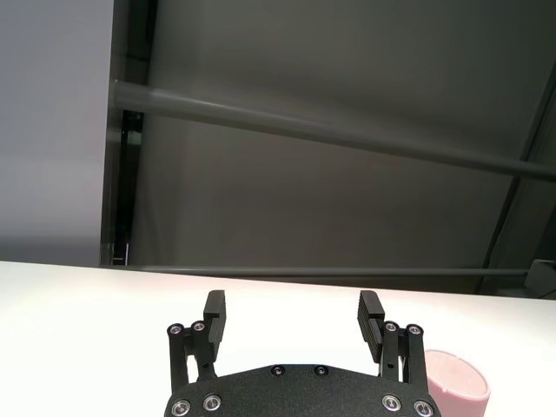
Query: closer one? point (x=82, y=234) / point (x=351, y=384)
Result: Point (x=351, y=384).
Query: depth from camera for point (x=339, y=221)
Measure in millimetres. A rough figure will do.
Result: 1052 millimetres.
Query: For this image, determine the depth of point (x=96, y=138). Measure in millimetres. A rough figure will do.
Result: 453 millimetres.
